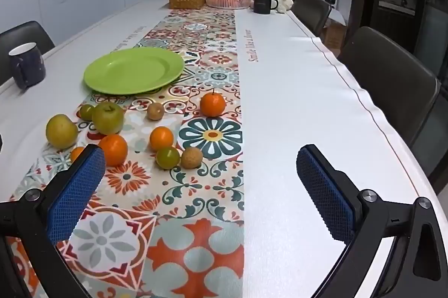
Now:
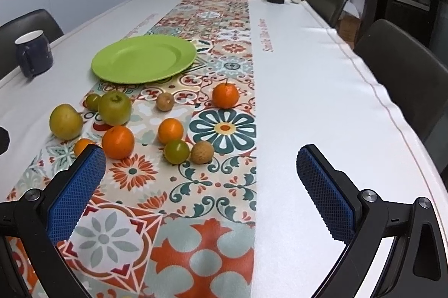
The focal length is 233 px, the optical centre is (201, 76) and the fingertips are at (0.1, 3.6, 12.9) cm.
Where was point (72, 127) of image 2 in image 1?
[67, 136]
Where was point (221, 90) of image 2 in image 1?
[208, 100]
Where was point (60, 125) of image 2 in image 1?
[56, 135]
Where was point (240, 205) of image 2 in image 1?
[229, 206]
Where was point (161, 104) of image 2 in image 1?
[151, 113]
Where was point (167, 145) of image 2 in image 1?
[158, 152]
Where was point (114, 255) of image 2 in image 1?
[112, 255]
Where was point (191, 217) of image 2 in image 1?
[184, 217]
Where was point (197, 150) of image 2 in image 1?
[187, 156]
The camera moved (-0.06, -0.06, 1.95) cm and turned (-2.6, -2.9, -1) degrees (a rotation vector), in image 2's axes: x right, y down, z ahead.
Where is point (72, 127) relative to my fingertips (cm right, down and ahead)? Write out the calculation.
In image 1: (67, 136)
Lens distortion: too large to triangulate
Depth by eye ≈ 26.9 cm
Right of the camera ≈ -17.0 cm
Down from the camera ≈ 6.8 cm
Offset = (right, down, depth) - fingertips = (-17.0, 6.8, 26.9) - (0.1, 3.6, 12.9) = (-17.1, 3.2, 14.0) cm
Is that point where the fingertips would close? no
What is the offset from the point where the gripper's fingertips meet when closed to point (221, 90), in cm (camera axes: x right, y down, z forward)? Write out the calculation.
In image 1: (208, 100)
Lens distortion: small
Corrected for the turn = (208, 100) rotated by (2.6, 2.9, 1) degrees = (219, 90)
Parallax in x = 219 - 221 = -2 px, too small to triangulate
Depth by eye ≈ 33.9 cm
Right of the camera = (x - centre x) * depth / focal length = (221 - 201) * 33.9 / 233 = 2.9 cm
Down from the camera = (y - centre y) * depth / focal length = (90 - 76) * 33.9 / 233 = 2.0 cm
Offset = (right, down, depth) - fingertips = (2.9, 2.0, 33.9) - (0.1, 3.6, 12.9) = (2.8, -1.6, 21.0) cm
Is that point where the fingertips would close? no
